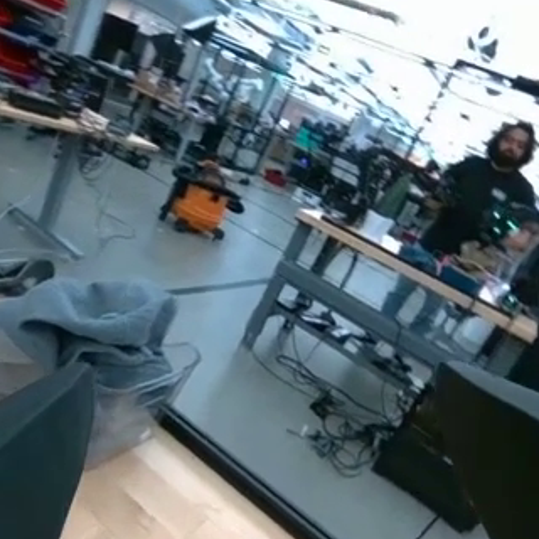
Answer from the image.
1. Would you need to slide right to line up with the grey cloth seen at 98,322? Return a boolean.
false
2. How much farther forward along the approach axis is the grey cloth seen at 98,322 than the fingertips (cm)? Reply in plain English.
The approach depth from the fingertips to the grey cloth seen at 98,322 is about 33.4 centimetres.
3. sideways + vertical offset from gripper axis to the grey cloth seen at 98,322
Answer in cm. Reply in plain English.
In gripper coordinates, pointing the fingers straight at the grey cloth seen at 98,322 calls for a shift of 10.7 centimetres left and 13.6 centimetres down.
